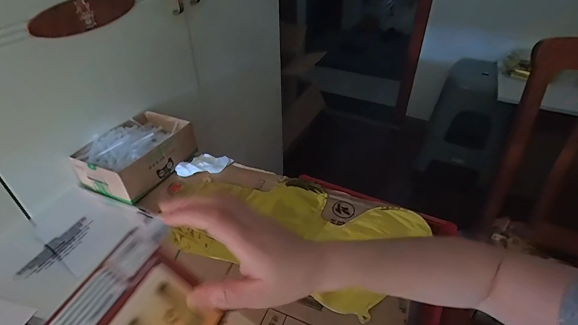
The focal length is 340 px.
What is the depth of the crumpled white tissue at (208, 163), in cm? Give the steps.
Endpoints: (175, 167), (234, 160)
Real size: about 11.3 cm
Size in the image = sqrt((234 - 175)^2 + (167 - 160)^2) = 59 px
Distance = focal length * real size / size in the image = 340 * 11.3 / 59 = 65.1 cm
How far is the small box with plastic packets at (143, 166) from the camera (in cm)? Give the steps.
Endpoints: (86, 186), (190, 122)
Real size: about 22.9 cm
Size in the image = sqrt((190 - 86)^2 + (186 - 122)^2) = 122 px
Distance = focal length * real size / size in the image = 340 * 22.9 / 122 = 63.8 cm
